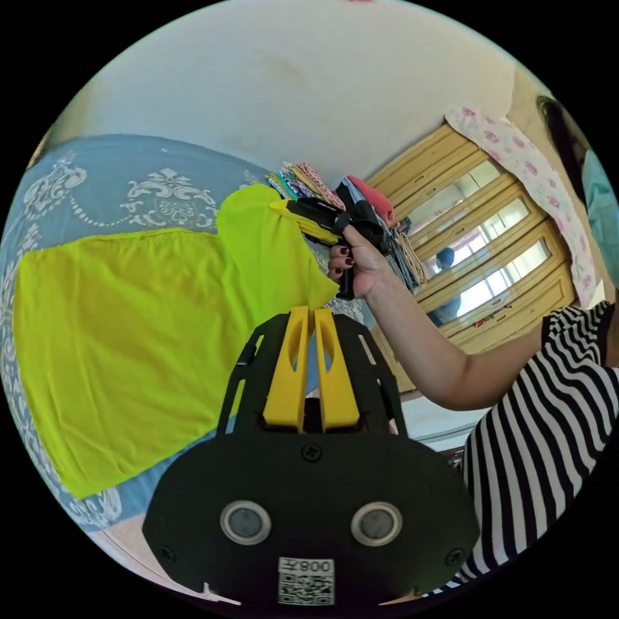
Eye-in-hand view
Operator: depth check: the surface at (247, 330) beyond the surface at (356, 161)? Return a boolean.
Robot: False
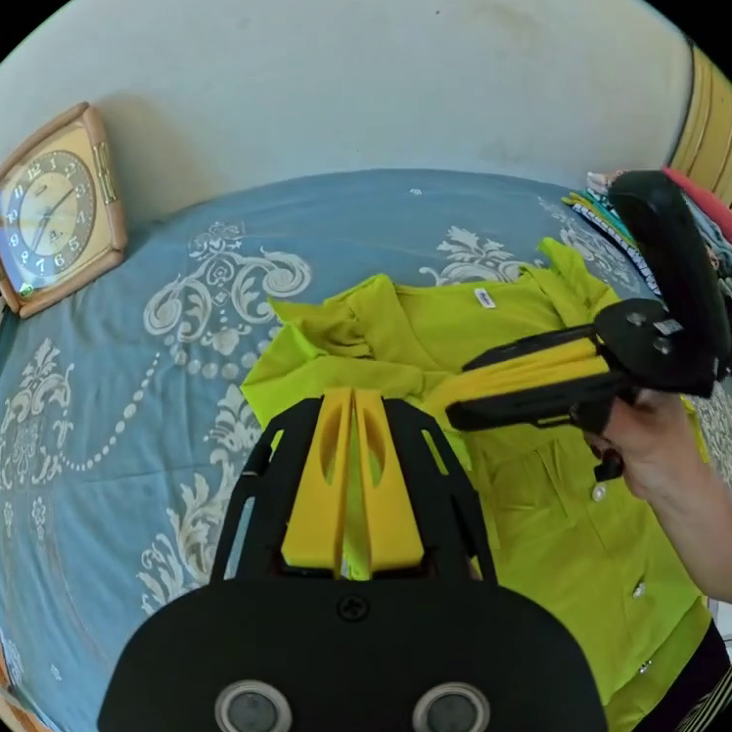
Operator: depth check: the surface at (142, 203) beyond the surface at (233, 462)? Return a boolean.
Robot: True
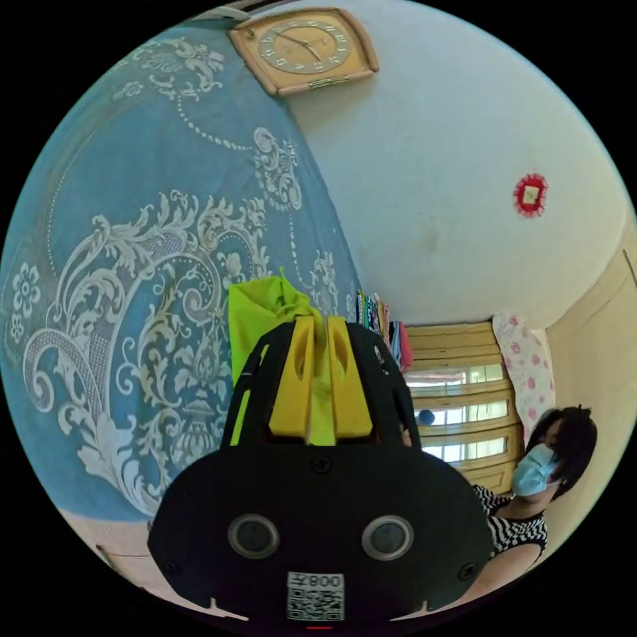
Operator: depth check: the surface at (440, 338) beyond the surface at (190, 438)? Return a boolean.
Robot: True
